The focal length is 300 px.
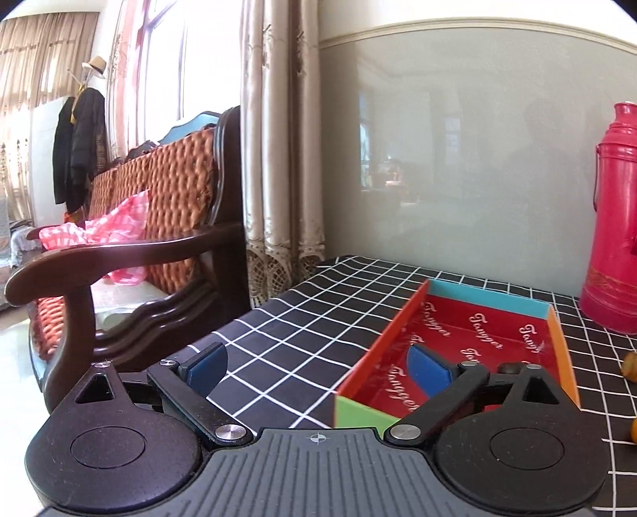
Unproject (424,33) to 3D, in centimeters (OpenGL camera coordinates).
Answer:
(23.1, 52.0, -45.2)

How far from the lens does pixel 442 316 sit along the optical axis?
354 millimetres

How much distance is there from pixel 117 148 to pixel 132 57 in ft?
2.006

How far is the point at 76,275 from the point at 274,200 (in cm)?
42.1

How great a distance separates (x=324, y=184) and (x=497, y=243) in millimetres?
422

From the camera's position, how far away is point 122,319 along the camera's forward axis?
0.569 m

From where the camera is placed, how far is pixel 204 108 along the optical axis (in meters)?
1.038

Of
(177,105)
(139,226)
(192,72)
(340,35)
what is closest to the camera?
(340,35)

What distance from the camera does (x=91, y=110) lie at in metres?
1.347

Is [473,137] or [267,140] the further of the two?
[267,140]

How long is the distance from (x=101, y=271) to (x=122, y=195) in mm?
924

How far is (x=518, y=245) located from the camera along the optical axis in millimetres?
482

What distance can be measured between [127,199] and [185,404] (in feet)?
3.784

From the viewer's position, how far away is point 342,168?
0.666m

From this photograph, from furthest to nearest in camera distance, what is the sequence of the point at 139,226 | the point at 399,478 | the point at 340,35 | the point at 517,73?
the point at 139,226 > the point at 340,35 > the point at 517,73 > the point at 399,478

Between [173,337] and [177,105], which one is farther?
[177,105]

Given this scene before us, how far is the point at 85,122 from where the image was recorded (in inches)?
52.49

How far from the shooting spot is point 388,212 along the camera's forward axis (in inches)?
24.84

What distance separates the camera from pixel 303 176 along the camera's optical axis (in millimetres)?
610

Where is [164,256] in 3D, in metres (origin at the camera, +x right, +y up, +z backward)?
(-0.312, 0.037, -0.552)

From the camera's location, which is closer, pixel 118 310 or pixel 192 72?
pixel 118 310

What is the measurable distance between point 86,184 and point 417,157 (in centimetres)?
209.7

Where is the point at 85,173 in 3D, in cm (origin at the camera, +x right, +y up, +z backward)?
(-157.1, 68.0, -147.4)
